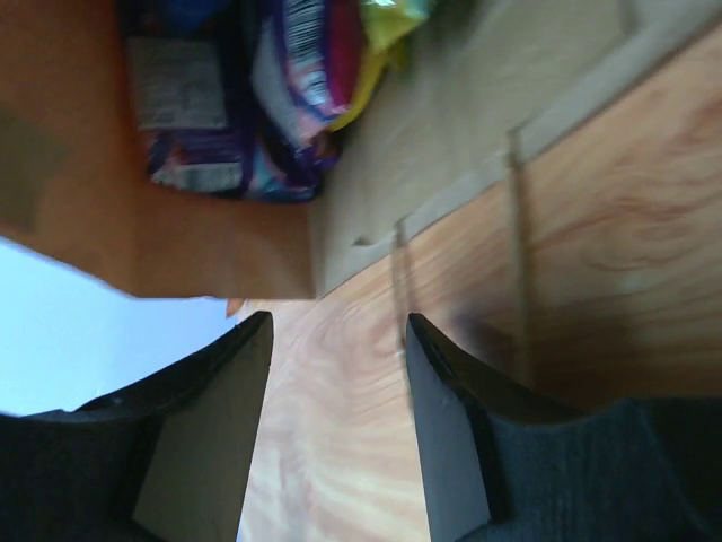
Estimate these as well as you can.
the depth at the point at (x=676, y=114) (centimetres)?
The depth is 8.3 cm.
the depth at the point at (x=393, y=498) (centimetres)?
The depth is 18.8 cm.
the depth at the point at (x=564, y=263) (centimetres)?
The depth is 10.7 cm.
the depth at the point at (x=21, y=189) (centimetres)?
The depth is 15.7 cm.
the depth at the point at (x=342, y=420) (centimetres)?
The depth is 25.1 cm.
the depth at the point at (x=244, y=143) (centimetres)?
The depth is 26.3 cm.
